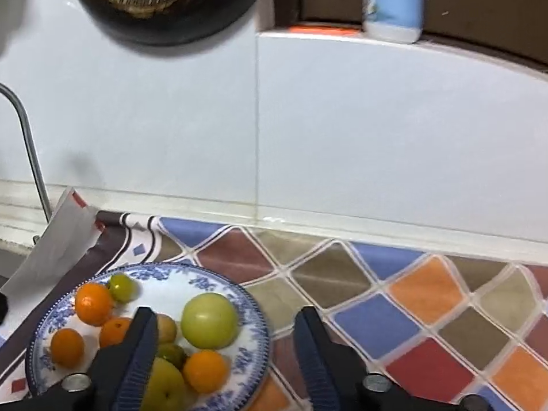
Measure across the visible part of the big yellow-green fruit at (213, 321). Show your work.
Real span ≈ 4.7 cm
Opposite edges: (180, 321), (237, 321)
Apparent span = 237 − 180 = 57 px
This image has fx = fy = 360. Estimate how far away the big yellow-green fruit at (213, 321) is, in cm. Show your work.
Depth = focal length × real span / apparent span = 360 × 4.7 / 57 = 29.7 cm
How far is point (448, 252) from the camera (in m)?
0.322
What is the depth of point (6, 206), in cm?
50.8
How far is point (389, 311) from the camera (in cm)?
31.9
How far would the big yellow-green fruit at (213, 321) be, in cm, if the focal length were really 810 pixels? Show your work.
Depth = focal length × real span / apparent span = 810 × 4.7 / 57 = 66.8 cm
